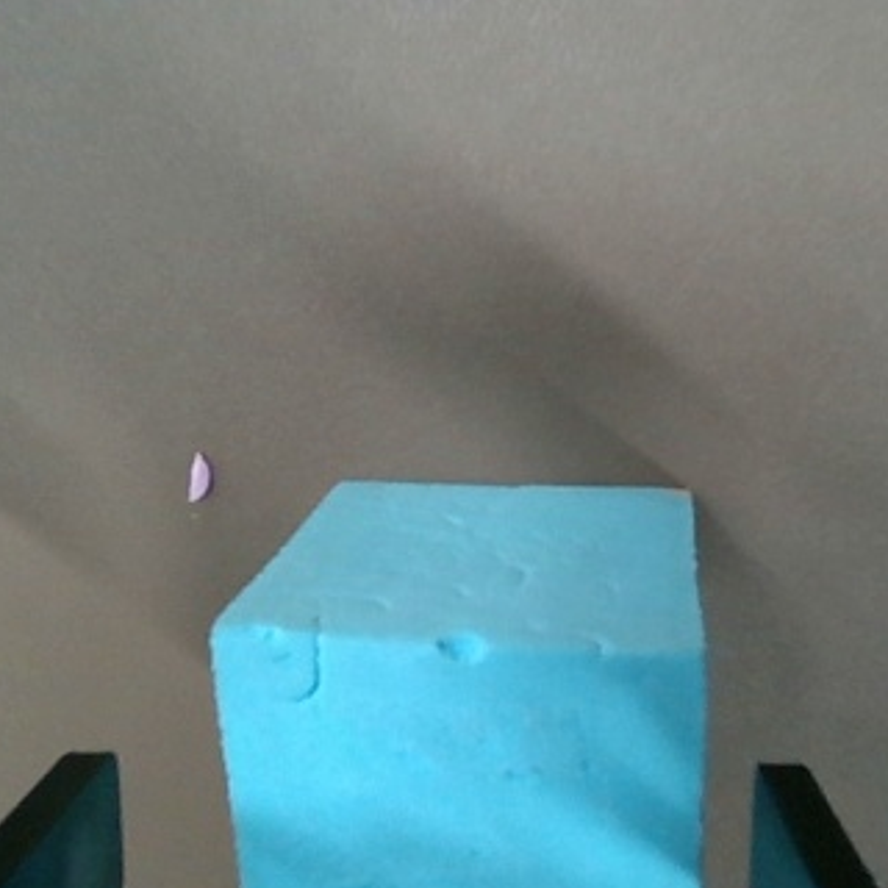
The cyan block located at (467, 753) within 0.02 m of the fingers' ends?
no
